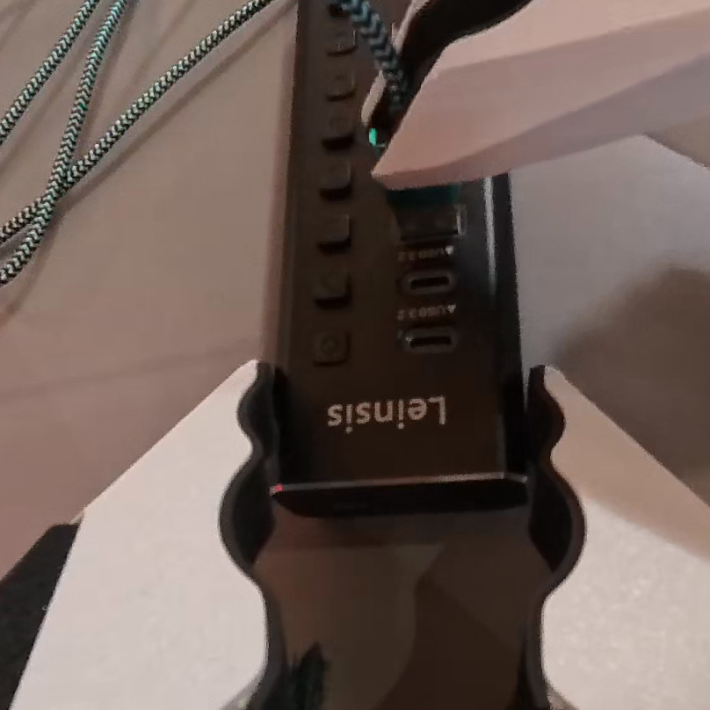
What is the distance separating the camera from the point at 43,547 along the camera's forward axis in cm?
8.9

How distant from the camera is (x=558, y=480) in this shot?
9.8 centimetres

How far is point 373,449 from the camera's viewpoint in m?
0.132

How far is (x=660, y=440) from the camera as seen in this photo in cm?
14.2

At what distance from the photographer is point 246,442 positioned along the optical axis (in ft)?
0.355

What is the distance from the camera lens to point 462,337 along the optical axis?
0.138m

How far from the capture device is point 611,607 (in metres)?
0.075

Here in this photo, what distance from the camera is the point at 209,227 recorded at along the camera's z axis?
0.200m
